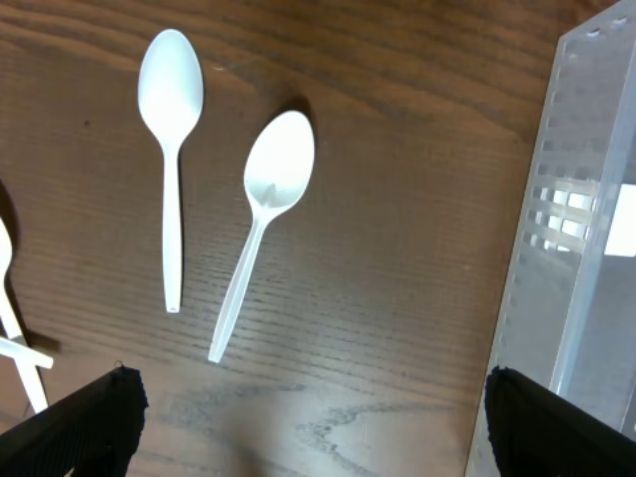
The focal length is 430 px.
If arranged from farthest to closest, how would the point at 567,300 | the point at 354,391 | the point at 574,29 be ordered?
the point at 354,391 → the point at 574,29 → the point at 567,300

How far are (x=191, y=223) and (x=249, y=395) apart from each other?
4.85 inches

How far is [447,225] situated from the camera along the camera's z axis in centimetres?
27.3

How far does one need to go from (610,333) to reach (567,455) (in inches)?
10.80

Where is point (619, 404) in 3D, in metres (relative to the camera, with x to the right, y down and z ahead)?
(0.210, 0.116, 0.300)

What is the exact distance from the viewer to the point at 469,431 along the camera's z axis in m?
0.304

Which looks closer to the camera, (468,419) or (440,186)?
(440,186)

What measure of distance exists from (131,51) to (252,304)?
16.7 cm

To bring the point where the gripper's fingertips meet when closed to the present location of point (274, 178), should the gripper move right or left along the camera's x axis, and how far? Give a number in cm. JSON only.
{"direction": "left", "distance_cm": 2.3}

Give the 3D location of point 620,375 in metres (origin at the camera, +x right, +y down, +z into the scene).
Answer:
(0.207, 0.094, 0.295)

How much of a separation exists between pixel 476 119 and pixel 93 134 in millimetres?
229

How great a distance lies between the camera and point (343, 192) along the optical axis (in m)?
0.266

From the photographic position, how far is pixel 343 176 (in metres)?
0.264

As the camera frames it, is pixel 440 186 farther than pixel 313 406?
No

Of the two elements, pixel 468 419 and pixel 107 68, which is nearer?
pixel 107 68

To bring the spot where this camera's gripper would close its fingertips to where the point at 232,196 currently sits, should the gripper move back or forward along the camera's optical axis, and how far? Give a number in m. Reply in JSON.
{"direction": "forward", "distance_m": 0.169}

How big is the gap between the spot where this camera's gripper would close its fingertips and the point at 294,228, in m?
0.179

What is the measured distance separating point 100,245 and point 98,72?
4.08 inches

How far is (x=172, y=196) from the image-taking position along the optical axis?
0.260 metres

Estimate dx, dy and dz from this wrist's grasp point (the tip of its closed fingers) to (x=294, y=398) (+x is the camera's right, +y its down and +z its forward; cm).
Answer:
(-1.3, 7.5, 19.8)

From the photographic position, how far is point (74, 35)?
0.241m

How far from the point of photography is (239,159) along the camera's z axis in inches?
10.21

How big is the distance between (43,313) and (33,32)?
0.559 feet

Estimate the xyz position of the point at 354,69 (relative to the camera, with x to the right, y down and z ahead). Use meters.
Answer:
(0.021, -0.099, 0.251)

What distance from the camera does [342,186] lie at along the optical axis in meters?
0.265

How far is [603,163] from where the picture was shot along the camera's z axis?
0.187 metres

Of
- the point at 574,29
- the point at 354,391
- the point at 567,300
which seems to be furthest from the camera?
the point at 354,391
